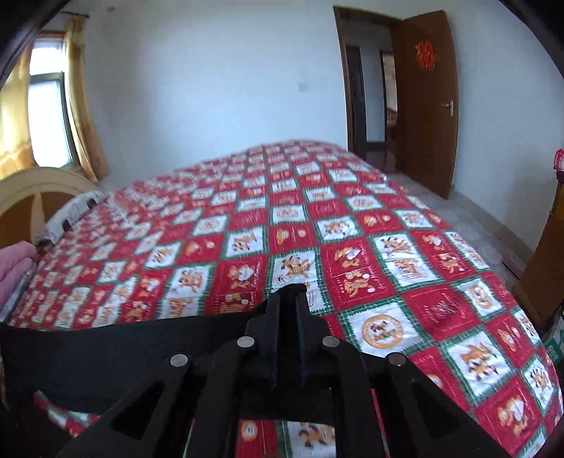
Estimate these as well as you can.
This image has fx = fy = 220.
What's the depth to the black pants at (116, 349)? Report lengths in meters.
Roughly 0.172 m.
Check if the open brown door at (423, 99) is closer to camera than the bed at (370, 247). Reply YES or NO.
NO
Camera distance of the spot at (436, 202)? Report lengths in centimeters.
I'd say 169.9 cm.
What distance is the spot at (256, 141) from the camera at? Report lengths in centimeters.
Roughly 200.9 cm from the viewpoint.
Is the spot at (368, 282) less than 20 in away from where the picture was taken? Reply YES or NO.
YES
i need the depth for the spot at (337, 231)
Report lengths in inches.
Around 16.9 in.
